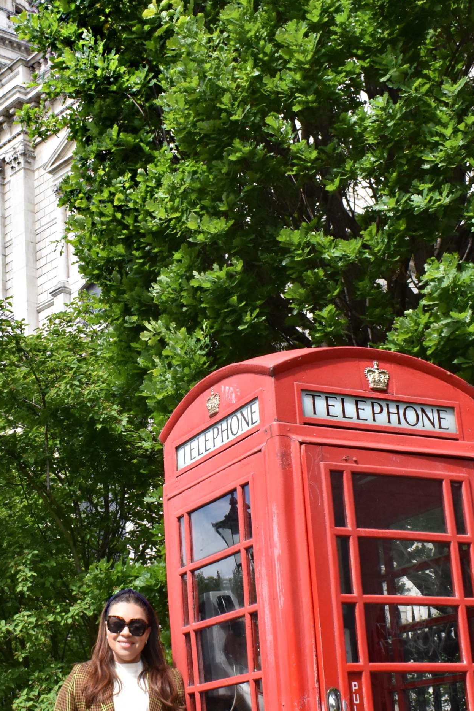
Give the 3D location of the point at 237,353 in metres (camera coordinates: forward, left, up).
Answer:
(7.37, 0.01, 0.01)

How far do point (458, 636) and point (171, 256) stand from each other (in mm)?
3494

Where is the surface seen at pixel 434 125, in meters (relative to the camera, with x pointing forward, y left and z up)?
(6.69, -1.14, 1.33)

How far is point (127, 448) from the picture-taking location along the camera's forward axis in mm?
9531

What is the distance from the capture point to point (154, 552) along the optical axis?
33.6 feet

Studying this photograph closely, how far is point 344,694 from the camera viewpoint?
179 inches

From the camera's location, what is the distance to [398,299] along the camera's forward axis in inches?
300

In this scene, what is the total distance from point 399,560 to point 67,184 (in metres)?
4.39

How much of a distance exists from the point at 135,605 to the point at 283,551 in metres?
0.86

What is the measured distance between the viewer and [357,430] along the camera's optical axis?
5.06 metres

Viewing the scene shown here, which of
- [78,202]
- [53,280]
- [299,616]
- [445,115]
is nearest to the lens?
[299,616]

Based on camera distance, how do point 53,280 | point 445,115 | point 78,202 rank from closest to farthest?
point 445,115, point 78,202, point 53,280

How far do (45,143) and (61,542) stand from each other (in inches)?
969

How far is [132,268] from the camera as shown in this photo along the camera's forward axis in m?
7.84

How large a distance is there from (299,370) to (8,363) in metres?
4.64

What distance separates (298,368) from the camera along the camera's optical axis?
502 cm

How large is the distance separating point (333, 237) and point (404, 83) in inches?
40.4

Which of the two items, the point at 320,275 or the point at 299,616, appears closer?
the point at 299,616

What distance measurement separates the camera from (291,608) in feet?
15.1

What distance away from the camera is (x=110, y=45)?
27.1 ft

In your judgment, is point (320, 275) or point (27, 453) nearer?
point (320, 275)

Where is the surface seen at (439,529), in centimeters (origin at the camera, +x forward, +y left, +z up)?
(512, -91, -79)

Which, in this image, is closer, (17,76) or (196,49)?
(196,49)
